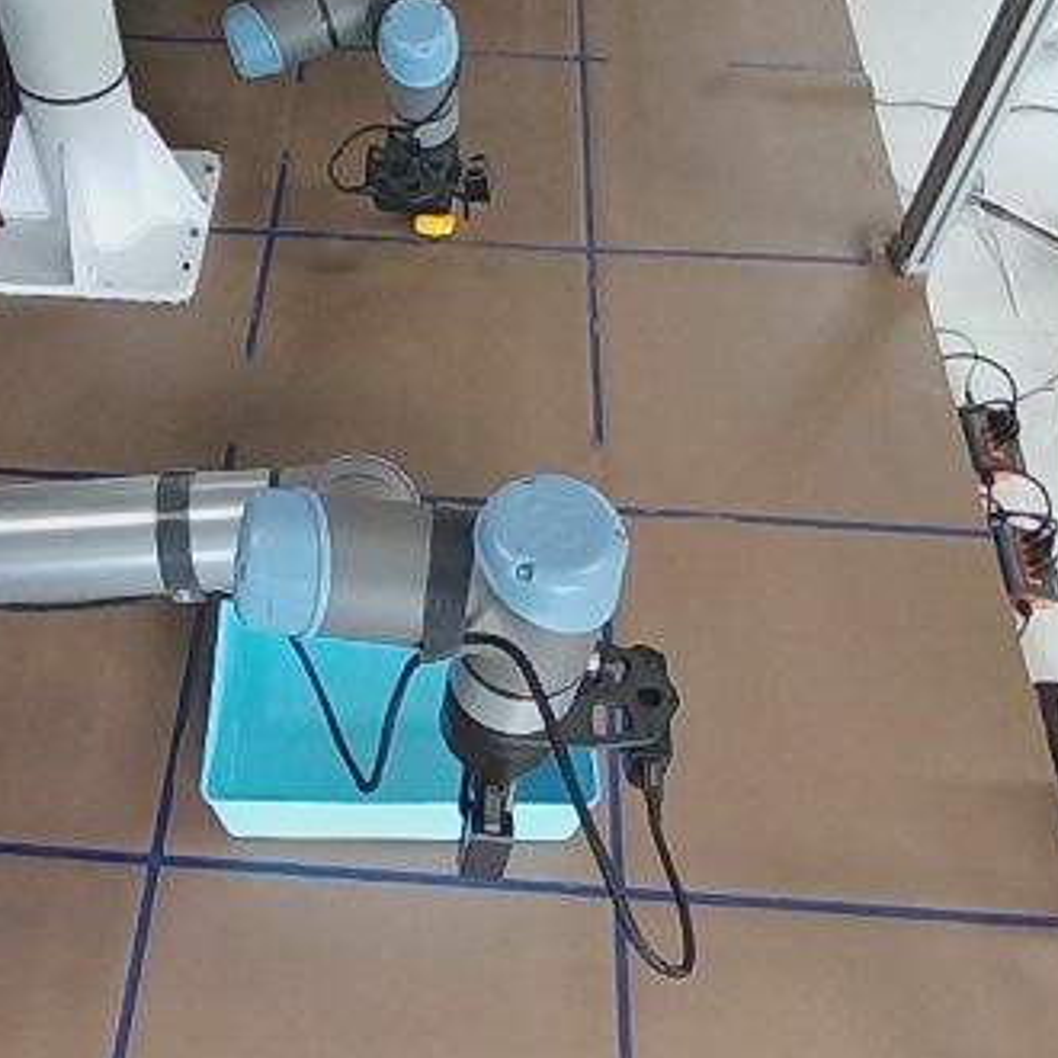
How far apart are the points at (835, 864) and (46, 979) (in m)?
0.672
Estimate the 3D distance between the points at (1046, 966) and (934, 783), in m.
0.167
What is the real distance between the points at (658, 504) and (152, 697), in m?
0.553
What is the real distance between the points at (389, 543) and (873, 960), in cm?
66.1
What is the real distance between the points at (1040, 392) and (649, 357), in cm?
51.1
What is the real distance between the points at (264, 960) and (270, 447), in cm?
53.8
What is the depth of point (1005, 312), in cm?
155.5
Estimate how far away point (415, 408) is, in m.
1.317
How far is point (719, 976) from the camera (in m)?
0.968
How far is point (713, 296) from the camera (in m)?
1.419
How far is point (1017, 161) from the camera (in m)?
1.726
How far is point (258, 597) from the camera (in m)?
0.589
